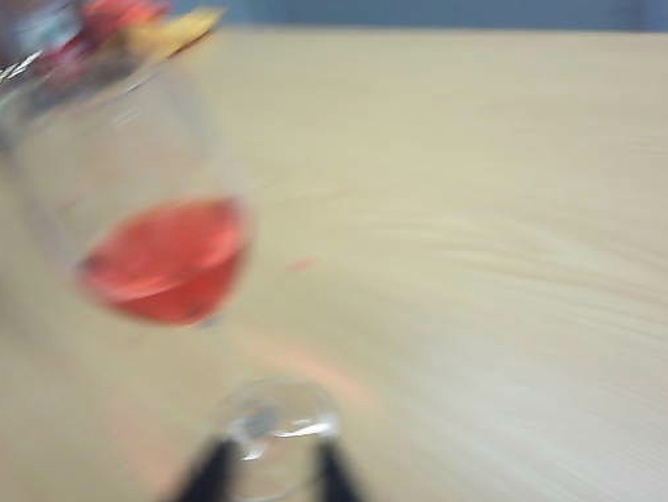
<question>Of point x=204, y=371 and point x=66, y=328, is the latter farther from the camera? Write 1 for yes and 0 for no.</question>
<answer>1</answer>
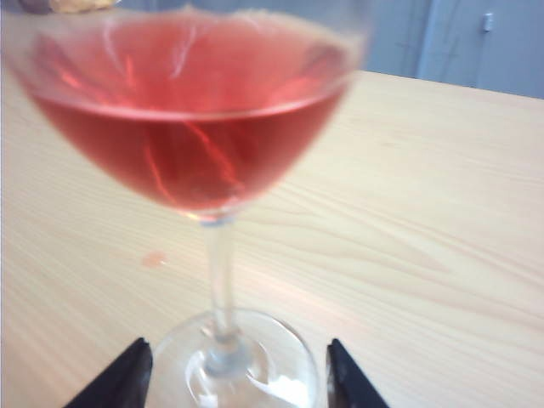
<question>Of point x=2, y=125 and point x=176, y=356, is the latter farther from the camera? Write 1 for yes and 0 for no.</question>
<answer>0</answer>
